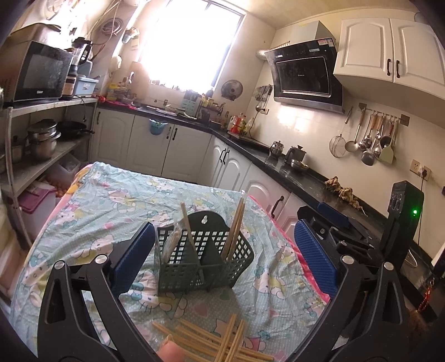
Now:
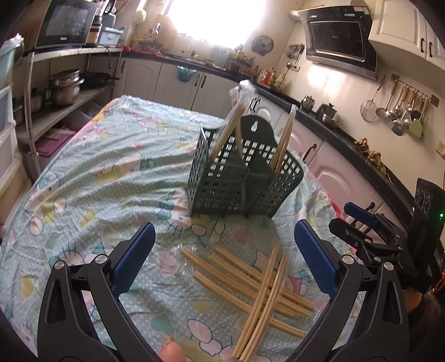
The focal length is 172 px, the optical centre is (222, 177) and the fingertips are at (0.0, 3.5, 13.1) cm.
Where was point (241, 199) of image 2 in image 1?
[200, 278]
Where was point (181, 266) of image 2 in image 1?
[153, 335]
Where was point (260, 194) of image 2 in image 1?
[215, 276]
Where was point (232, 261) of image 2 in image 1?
[194, 330]
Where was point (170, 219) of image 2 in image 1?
[141, 300]
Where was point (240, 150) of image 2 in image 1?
[193, 242]
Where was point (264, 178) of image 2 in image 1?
[215, 266]
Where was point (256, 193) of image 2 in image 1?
[211, 276]
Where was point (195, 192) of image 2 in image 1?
[158, 277]
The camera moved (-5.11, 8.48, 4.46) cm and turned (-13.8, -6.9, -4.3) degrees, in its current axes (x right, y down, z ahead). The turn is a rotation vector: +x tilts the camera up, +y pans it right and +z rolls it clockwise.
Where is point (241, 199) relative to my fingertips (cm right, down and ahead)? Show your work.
Same point in image 1: (200, 278)
Lens distortion: too large to triangulate
Estimated depth ≈ 27.6 cm
Right of the camera = (x - centre x) × depth / focal length = (241 - 222) × 27.6 / 172 = 3.0 cm
Down from the camera = (y - centre y) × depth / focal length = (199 - 177) × 27.6 / 172 = 3.5 cm
From the fingertips = (right, down, depth) - fingertips = (3.0, 3.5, 27.6) - (0.0, 3.5, 13.1) = (3.0, 0.0, 14.5) cm
Would closing now pinch that exact spot? no
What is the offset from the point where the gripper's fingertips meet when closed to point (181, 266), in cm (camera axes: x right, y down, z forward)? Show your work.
Same point in image 1: (153, 335)
Lens distortion: too large to triangulate
Estimated depth ≈ 19.3 cm
Right of the camera ≈ -5.2 cm
Down from the camera ≈ 11.3 cm
From the fingertips = (right, down, depth) - fingertips = (-5.2, 11.3, 19.3) - (0.0, 3.5, 13.1) = (-5.2, 7.8, 6.2) cm
Would closing now pinch that exact spot? no
